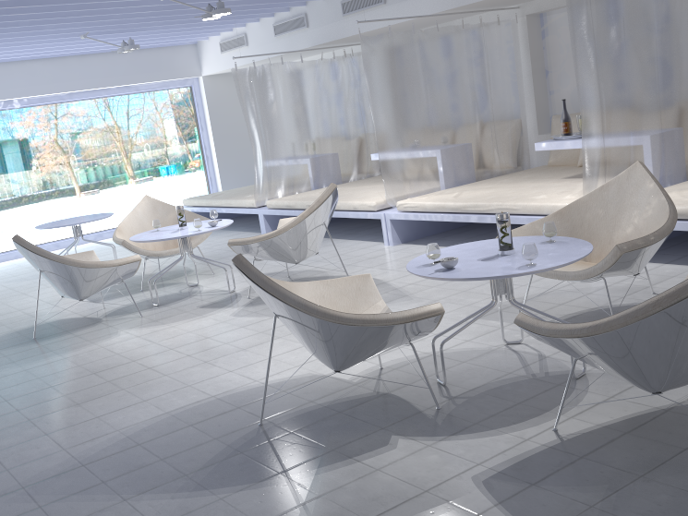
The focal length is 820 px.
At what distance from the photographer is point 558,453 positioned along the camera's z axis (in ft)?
9.49

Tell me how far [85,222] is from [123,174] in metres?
4.76

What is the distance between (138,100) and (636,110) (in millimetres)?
9030

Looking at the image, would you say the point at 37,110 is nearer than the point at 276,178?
No

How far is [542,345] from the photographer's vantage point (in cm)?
407

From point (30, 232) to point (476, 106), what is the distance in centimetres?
734

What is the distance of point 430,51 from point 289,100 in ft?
7.38

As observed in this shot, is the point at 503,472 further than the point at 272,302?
No

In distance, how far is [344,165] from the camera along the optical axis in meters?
9.77

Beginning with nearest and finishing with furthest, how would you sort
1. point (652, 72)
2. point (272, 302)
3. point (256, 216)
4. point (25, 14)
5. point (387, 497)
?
point (387, 497)
point (272, 302)
point (652, 72)
point (25, 14)
point (256, 216)

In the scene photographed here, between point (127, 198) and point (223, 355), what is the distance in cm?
883

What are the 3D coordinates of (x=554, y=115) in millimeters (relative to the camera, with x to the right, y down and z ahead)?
(2062, -1395, 8119)

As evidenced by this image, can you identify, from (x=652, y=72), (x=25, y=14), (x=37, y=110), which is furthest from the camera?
(x=37, y=110)

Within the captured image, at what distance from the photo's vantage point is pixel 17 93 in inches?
400

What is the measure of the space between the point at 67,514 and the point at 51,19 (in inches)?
233

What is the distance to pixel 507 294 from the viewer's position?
3718 mm

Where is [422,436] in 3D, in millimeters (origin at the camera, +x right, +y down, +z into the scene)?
(305, 694, 3201)

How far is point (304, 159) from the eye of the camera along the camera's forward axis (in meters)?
9.42

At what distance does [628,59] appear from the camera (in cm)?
570

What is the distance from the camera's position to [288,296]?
10.7 feet

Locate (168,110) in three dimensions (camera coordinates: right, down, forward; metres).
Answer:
(-2.86, -2.41, 13.26)

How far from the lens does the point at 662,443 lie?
9.39 ft

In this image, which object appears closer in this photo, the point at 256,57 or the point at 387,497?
the point at 387,497
